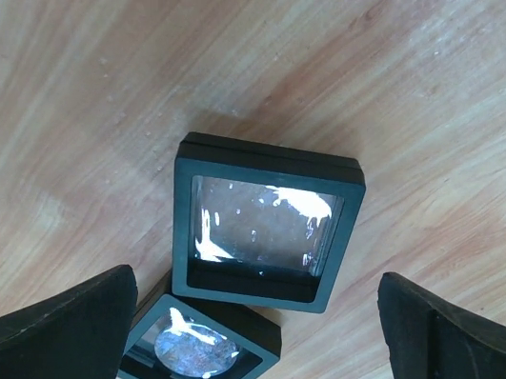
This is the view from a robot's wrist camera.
Q: Advance the TCP 11 mm along its approach direction: would it remain short of the black square box at column 293, row 199? Return a boolean.
A: true
Q: In the photo, does the black square box at column 293, row 199 appear to the left of the hand? Return a boolean.
A: false
